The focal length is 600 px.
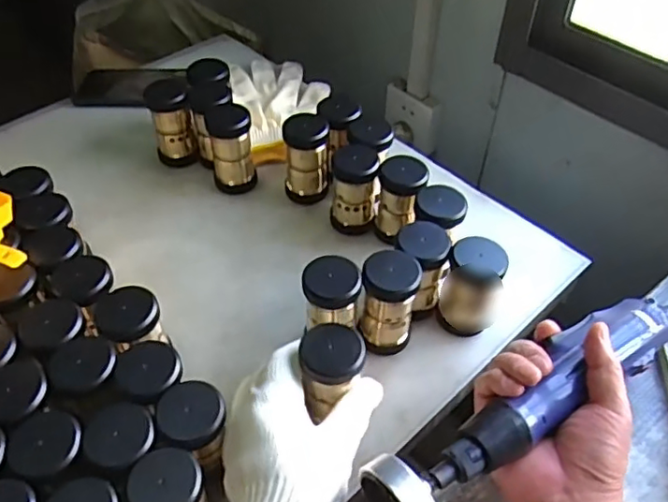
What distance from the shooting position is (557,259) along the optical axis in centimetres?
59.2

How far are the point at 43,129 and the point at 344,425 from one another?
1.766ft

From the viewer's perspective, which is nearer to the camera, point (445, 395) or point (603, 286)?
point (445, 395)

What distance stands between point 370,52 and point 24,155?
475 millimetres

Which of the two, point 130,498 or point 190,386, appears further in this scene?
point 190,386

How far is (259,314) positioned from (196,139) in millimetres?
232

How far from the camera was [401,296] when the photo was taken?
45.5cm

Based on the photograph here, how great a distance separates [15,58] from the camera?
2190 millimetres

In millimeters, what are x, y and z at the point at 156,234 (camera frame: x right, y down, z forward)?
(-176, -16, 596)

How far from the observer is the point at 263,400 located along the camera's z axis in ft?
1.292

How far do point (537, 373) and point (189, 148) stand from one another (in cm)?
44.4

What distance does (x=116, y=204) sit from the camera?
0.628 meters

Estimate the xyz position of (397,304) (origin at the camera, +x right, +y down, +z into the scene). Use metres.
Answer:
(0.050, 0.043, 0.476)

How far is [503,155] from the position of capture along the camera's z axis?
79.0cm

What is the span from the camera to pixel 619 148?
2.137ft

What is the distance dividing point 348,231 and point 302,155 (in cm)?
8.9

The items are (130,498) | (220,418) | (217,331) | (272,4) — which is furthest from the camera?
(272,4)

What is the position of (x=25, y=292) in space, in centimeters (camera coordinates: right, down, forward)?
(-24.4, 3.3, 47.4)

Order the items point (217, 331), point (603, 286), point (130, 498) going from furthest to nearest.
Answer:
1. point (603, 286)
2. point (217, 331)
3. point (130, 498)

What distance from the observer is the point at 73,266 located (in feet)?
1.568

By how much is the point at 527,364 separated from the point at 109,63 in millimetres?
839

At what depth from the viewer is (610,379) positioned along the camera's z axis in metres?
0.396

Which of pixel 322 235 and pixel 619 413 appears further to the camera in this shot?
pixel 322 235
